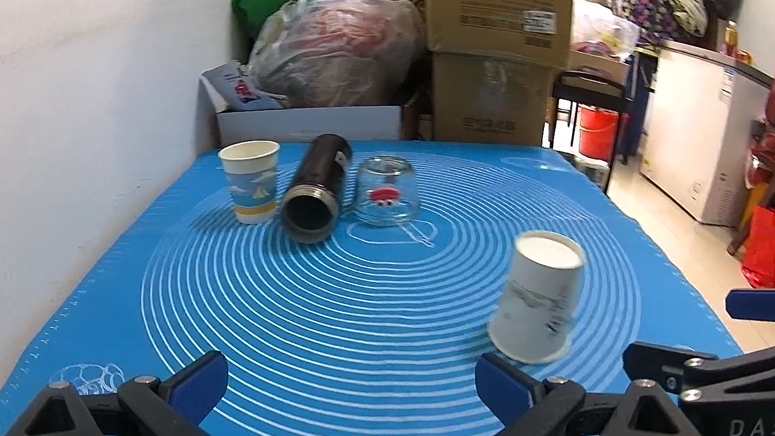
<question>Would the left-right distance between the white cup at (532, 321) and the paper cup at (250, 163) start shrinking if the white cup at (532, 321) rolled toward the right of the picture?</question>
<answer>no</answer>
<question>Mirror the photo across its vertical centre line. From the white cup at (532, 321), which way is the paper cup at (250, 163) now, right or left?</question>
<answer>right</answer>
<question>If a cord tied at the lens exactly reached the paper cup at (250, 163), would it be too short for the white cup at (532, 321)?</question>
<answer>no</answer>
